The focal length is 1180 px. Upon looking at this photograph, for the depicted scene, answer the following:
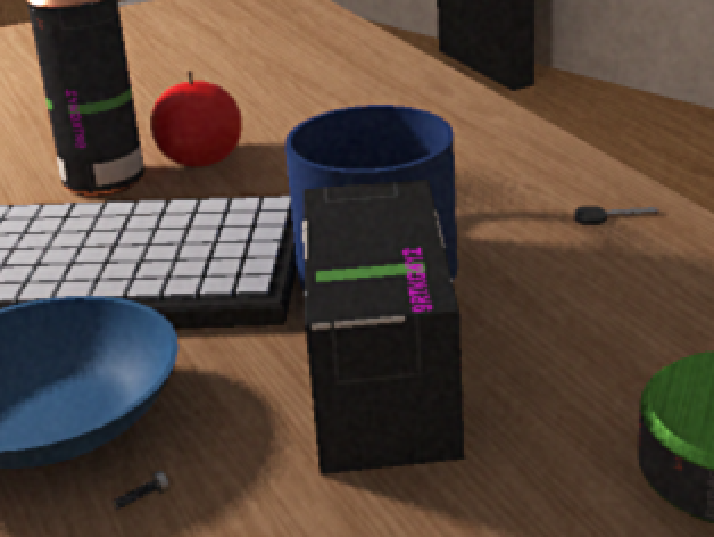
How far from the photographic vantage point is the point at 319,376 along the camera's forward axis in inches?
19.68

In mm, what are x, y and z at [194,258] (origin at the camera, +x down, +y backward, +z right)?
(-6, -670, -90)

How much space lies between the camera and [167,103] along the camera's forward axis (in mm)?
788

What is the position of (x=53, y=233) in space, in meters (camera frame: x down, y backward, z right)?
(-0.021, -0.711, -0.176)

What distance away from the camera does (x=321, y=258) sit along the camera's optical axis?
1.756 feet

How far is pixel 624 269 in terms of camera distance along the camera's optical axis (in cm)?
65.8

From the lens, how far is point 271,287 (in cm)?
64.1

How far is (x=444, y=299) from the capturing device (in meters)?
0.497

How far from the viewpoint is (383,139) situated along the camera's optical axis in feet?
2.241

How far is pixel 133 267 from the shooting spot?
2.184ft

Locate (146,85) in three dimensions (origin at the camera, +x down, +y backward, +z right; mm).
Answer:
(-148, -962, -168)

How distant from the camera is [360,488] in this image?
1.694 feet
